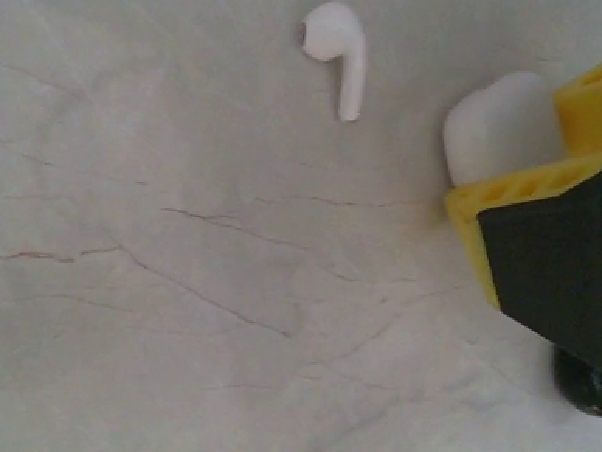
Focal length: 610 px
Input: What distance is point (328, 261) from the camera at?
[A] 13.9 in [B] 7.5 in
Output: B
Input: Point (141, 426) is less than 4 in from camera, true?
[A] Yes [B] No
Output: B
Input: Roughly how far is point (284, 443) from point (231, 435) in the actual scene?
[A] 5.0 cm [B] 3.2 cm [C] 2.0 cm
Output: C
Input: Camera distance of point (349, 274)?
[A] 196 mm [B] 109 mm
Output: A
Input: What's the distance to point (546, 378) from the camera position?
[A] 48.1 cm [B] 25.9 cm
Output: B
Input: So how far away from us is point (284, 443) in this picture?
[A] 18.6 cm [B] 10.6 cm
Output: A
